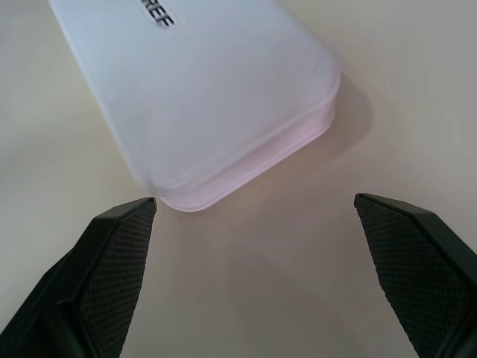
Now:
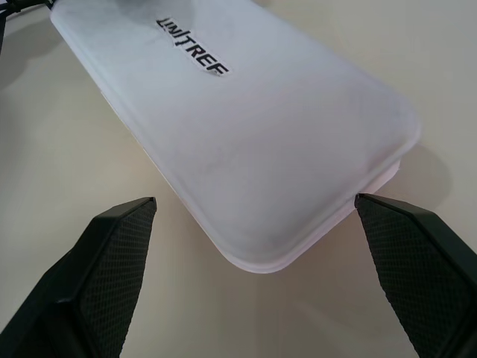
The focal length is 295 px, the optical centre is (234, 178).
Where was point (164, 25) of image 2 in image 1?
out of view
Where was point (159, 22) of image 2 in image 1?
out of view
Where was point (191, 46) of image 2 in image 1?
out of view
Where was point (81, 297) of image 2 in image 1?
on the gripper
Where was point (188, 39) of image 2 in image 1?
out of view
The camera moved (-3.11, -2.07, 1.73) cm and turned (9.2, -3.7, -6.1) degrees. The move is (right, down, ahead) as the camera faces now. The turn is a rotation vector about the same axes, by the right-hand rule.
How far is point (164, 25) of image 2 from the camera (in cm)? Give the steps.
Match in image 1: out of view, so can't triangulate
Estimated depth ≈ 15.2 cm
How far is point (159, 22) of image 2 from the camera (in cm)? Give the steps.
Match in image 1: out of view, so can't triangulate
Estimated depth ≈ 15.5 cm
